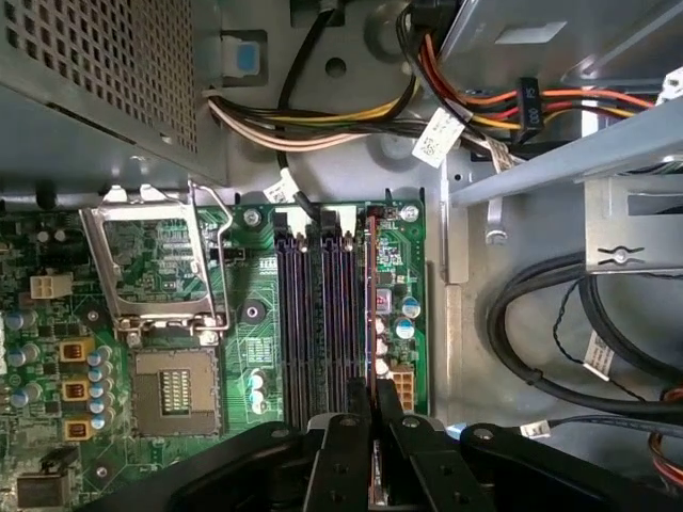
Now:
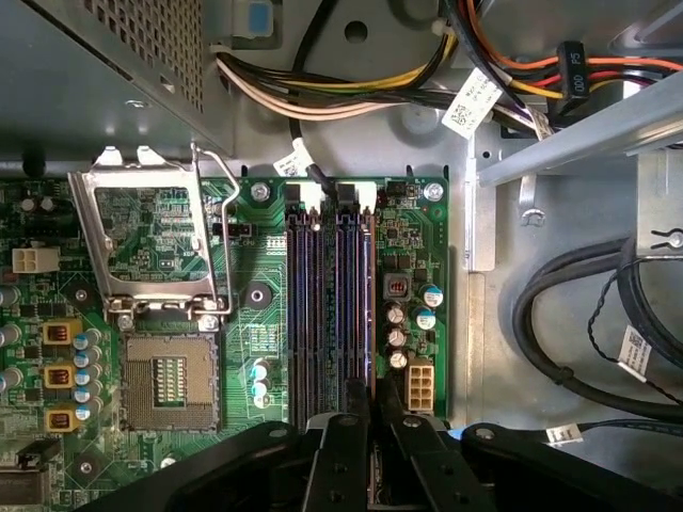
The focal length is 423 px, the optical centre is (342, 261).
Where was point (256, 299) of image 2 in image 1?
[251, 315]
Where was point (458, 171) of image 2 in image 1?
[433, 192]
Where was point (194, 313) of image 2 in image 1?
[196, 329]
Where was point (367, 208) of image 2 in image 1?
[348, 232]
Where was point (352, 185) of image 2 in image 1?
[334, 211]
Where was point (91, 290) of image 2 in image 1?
[102, 311]
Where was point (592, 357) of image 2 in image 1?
[560, 360]
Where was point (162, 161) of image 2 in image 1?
[163, 197]
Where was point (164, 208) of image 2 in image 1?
[166, 235]
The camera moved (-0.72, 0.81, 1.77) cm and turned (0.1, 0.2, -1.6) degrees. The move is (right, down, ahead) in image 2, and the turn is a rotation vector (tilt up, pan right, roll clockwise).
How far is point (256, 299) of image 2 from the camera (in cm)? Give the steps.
Same point in image 1: (251, 315)
Lens distortion: small
Without the rotation = (251, 315) rotated by (-0.1, -0.2, 1.6) degrees = (248, 313)
Disparity in y = 313 - 299 = 14 px
Pixels from centre = 313 - 261 = 52 px
Depth = (focal length · move down - pixels from centre · move ahead) / disparity = (423 · 0.81 - 52 · 1.77) / 14 = (342.63 - 92.04) / 14 = 250.59 / 14 = 17.9 cm
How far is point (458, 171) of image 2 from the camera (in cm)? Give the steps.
Same point in image 1: (433, 192)
Lens distortion: small
Without the rotation = (433, 192) rotated by (-0.1, -0.2, 1.6) degrees = (433, 195)
Disparity in x = 433 - 458 = -25 px
Pixels from centre = 433 - 342 = 91 px
Depth = (focal length · move right - pixels from centre · move ahead) / disparity = (423 · (-0.72) - 91 · 1.77) / (-25) = (-304.56 - 161.07) / (-25) = -465.63 / (-25) = 18.6 cm
